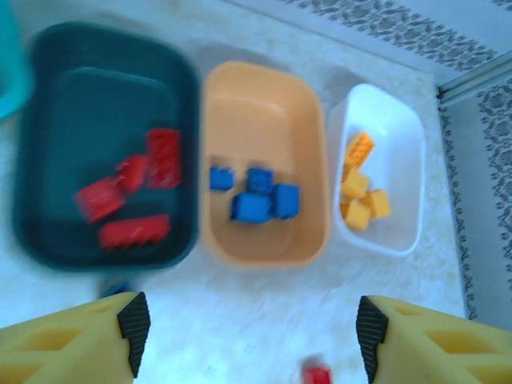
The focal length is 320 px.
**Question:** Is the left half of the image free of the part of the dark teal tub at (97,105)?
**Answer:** no

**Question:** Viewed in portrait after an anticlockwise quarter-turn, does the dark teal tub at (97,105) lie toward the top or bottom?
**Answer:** bottom

